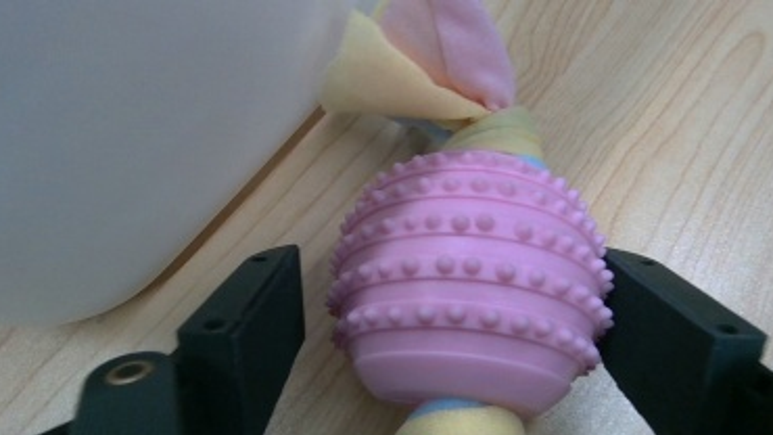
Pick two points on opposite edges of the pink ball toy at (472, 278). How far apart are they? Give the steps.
Physical size: about 3.9 cm
Edges: (461, 395), (486, 152)
Size in the image = sqrt((486 - 461)^2 + (395 - 152)^2) = 244 px
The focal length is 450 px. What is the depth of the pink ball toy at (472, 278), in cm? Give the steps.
Distance from the camera = focal length * physical size / size in the image = 450 * 3.9 / 244 = 7.2 cm
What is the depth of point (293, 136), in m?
0.143
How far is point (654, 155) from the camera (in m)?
0.140
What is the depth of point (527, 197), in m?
0.072
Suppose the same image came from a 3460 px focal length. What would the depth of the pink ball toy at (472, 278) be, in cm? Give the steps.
Distance from the camera = focal length * physical size / size in the image = 3460 * 3.9 / 244 = 55.3 cm
